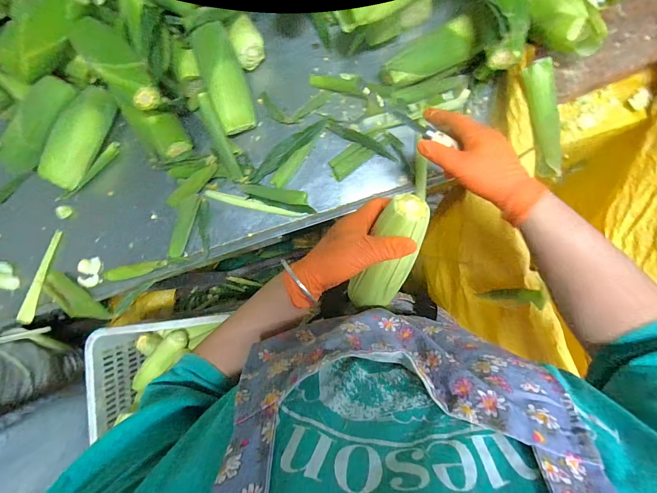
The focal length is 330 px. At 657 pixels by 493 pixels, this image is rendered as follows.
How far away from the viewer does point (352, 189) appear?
598mm

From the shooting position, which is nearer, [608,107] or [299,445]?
[299,445]

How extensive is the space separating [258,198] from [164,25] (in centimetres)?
32.3

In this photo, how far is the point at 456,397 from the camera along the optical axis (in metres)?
0.219

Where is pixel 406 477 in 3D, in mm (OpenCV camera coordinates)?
(41, 122, 173)

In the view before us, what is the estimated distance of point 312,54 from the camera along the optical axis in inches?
25.36

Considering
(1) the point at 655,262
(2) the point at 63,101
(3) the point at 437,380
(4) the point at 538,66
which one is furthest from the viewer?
(2) the point at 63,101

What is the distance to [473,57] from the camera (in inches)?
21.57

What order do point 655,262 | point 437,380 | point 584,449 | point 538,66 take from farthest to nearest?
1. point 655,262
2. point 538,66
3. point 437,380
4. point 584,449

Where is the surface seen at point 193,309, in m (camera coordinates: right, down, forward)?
(-0.566, 0.265, 1.370)

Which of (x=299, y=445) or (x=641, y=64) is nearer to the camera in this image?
(x=299, y=445)

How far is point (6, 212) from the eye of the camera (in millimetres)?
666

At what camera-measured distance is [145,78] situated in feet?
1.747

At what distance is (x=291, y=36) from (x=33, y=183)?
1.916 ft

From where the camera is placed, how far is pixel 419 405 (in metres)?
0.218

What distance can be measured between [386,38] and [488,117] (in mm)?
231

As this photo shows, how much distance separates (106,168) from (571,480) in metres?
0.796

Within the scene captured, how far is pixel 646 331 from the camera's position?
0.296m

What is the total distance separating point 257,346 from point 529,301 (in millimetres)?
431

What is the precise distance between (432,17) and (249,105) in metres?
0.362

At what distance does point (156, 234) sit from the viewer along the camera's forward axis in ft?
2.102

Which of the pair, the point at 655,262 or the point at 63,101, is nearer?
the point at 655,262

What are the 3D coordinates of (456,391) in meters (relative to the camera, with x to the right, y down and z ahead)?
(0.087, 0.098, 0.220)
